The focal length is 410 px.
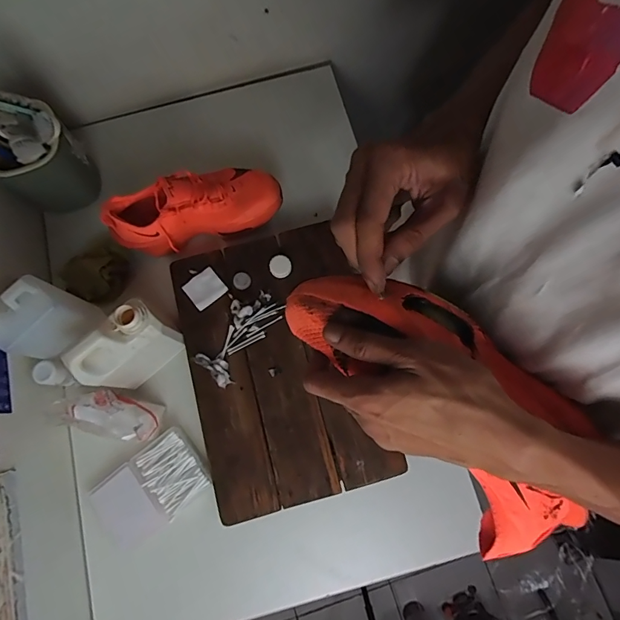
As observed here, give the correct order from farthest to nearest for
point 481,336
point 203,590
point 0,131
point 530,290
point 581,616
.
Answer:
point 581,616, point 203,590, point 0,131, point 481,336, point 530,290

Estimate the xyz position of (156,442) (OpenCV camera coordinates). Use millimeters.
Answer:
(-238, 205, 636)

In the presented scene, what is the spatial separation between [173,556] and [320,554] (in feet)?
0.77

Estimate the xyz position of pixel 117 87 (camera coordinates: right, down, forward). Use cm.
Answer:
(-35.7, -41.3, 76.0)

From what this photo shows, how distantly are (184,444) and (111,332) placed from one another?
213mm

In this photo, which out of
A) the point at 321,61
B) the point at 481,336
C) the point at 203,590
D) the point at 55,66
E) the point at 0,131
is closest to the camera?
the point at 481,336

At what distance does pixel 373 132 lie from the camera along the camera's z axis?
95.8 cm

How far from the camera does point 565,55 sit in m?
0.21

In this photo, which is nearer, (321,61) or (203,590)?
(203,590)

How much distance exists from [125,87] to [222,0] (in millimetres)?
236

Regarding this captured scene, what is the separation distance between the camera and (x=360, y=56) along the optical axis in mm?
827

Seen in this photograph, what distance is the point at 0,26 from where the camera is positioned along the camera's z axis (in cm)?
61.6

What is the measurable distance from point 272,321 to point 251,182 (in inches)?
9.39

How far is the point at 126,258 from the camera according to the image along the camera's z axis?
71.1 cm

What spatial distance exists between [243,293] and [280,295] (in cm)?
6.0

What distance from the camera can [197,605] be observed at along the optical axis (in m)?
0.61

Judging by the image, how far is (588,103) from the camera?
0.20 metres

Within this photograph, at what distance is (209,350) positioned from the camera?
2.105 feet

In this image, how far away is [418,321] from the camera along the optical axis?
290 mm

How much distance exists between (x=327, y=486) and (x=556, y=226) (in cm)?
48.4

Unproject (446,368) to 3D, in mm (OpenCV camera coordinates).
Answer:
(85, 36, 255)

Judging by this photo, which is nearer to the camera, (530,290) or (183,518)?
(530,290)
